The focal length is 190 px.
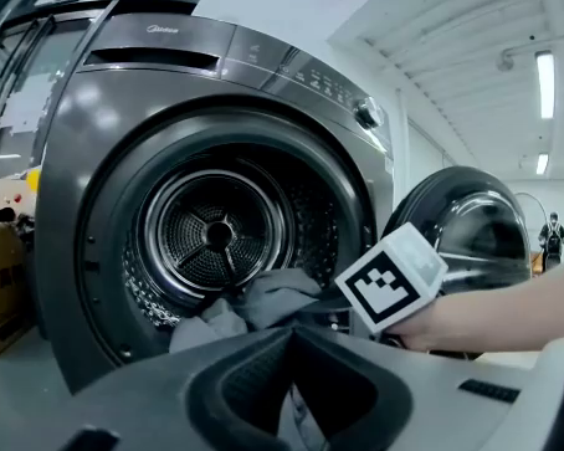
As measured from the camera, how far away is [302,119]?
26.1 centimetres

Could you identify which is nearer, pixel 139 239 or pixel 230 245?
pixel 139 239

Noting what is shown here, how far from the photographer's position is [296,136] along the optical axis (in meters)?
0.269

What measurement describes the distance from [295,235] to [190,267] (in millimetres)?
414

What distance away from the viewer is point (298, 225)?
721 mm

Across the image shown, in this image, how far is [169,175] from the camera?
55.9 centimetres

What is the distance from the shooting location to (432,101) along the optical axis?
2.061 metres

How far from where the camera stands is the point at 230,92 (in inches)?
8.15

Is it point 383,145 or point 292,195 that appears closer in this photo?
point 383,145

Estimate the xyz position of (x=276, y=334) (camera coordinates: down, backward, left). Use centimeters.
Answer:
(5.9, -9.1, 0.3)

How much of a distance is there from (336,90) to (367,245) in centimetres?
29.4

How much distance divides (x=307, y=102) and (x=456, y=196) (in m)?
0.331

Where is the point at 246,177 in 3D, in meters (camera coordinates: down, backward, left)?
(-0.185, -0.700, 0.135)

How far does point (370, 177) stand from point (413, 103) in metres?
2.892

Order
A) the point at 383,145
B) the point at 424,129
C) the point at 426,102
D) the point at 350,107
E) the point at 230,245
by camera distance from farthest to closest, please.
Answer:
the point at 424,129
the point at 426,102
the point at 230,245
the point at 383,145
the point at 350,107

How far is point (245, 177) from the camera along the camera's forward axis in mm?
698

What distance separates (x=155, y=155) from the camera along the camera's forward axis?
0.627 feet

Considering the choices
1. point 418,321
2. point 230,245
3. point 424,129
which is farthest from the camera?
point 424,129

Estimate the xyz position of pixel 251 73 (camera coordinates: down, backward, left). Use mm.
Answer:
(-207, -217, 43)

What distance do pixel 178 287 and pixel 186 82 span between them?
2.027 ft

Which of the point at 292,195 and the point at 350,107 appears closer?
the point at 350,107

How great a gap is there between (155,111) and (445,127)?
4070 mm

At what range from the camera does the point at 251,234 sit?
2.406ft
